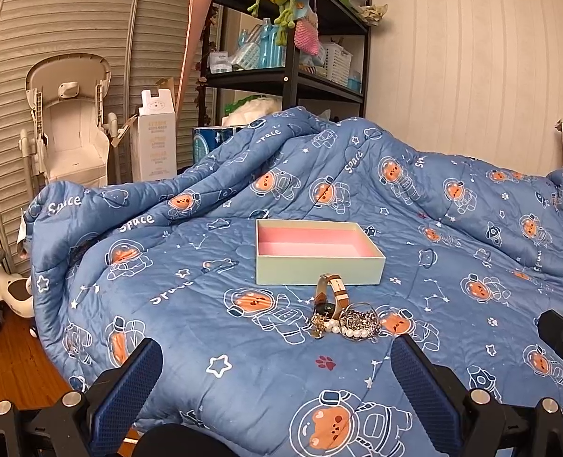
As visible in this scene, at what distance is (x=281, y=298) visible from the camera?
382 mm

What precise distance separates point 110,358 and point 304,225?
40.5cm

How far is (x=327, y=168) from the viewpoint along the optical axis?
68.0 cm

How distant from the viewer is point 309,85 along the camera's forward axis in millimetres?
1022

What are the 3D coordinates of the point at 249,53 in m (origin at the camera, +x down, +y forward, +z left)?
(-0.741, 1.043, 0.131)

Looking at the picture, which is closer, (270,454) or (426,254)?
(270,454)

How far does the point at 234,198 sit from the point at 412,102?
4.155 feet

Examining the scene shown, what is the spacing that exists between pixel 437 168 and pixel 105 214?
80.5cm

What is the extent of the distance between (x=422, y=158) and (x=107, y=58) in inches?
64.86

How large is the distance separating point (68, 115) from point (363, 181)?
4.718 ft

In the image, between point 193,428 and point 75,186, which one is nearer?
point 193,428

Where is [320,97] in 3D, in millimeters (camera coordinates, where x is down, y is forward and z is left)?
(-752, 1506, -223)

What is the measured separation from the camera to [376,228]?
25.97 inches

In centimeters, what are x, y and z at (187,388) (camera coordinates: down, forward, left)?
(15.9, 24.5, 9.6)

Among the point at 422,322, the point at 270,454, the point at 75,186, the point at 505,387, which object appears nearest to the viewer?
the point at 270,454

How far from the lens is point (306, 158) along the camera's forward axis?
0.667 metres

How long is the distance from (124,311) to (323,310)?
26.5 cm

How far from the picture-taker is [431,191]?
2.223ft

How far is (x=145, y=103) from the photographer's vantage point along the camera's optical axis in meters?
0.716

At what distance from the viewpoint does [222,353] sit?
27.5cm

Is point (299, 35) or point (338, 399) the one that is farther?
point (299, 35)

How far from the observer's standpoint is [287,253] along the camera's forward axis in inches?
20.48

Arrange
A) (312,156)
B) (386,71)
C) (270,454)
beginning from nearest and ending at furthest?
(270,454) < (312,156) < (386,71)
